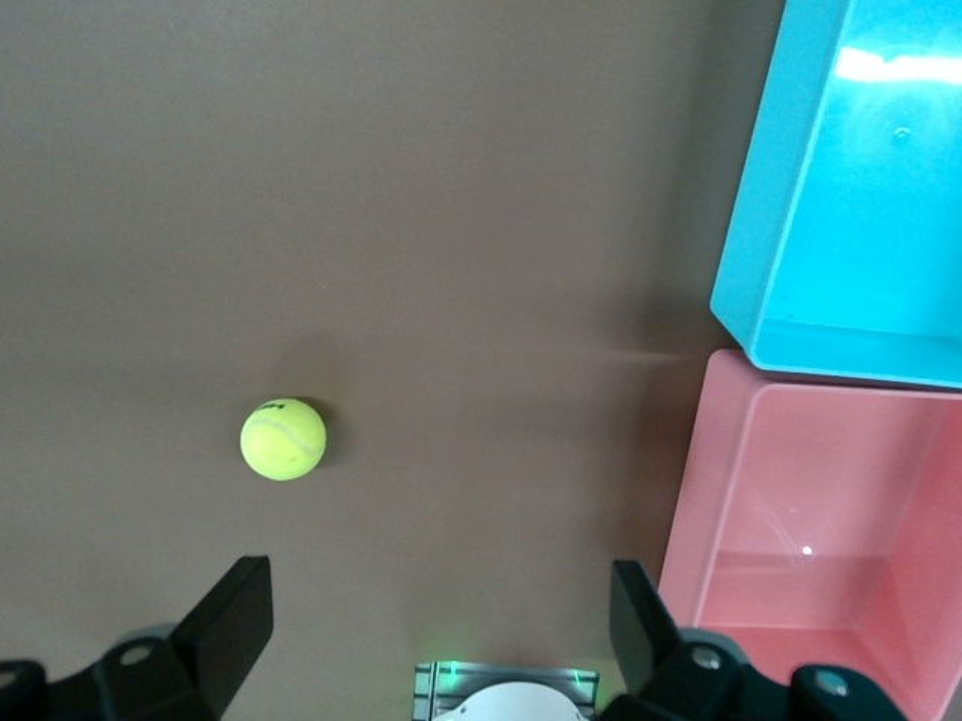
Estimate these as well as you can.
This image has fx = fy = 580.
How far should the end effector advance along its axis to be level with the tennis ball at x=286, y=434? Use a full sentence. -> Along the tool axis, the tennis ball at x=286, y=434 sits beyond the tool tip by 29.7 cm.
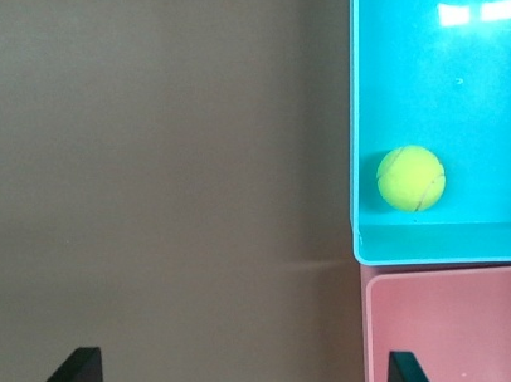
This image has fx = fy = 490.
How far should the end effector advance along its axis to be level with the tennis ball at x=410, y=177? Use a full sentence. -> Along the tool axis, the tennis ball at x=410, y=177 sits beyond the tool tip by 30.2 cm.
